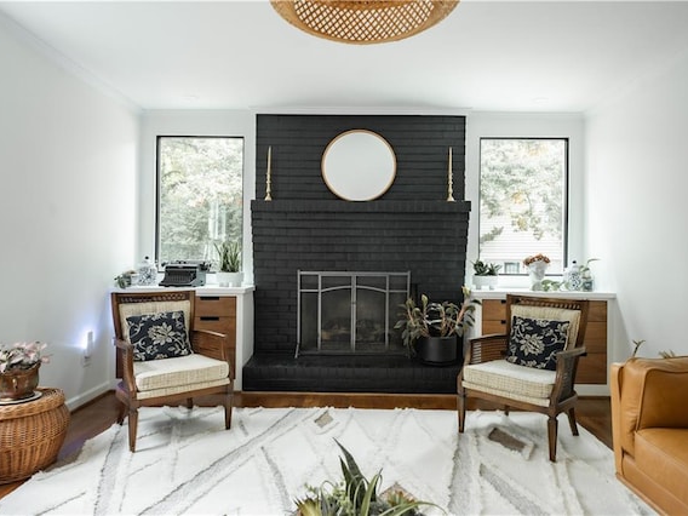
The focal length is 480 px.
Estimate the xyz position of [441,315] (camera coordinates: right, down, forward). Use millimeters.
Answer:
(874, 515, 4290)

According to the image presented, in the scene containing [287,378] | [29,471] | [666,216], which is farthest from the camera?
[287,378]

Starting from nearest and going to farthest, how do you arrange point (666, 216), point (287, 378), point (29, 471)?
1. point (29, 471)
2. point (666, 216)
3. point (287, 378)

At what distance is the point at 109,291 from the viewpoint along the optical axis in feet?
14.0

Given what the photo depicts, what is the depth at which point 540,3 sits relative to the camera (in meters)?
2.61

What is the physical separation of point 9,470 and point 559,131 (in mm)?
5026

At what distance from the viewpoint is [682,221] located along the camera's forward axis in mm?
3150

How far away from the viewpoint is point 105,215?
13.7ft

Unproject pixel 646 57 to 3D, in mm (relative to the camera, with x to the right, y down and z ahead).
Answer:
(2103, -1395, 3300)

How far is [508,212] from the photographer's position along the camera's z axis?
4.81 metres

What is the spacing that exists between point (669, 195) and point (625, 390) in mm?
1929

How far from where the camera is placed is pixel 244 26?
9.68ft

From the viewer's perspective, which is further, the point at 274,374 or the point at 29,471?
the point at 274,374

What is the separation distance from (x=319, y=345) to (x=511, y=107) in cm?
291

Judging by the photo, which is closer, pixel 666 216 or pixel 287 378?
pixel 666 216

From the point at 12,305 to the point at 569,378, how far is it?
349 centimetres

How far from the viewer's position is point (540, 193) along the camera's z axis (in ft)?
15.8

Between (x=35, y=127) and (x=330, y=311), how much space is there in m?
2.75

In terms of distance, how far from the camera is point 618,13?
2.70 metres

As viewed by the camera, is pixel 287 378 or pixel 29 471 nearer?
pixel 29 471

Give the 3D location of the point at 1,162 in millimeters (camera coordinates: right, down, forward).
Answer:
(-2050, -570, 2933)

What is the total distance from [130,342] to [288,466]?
58.4 inches

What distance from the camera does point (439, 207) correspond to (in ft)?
14.7
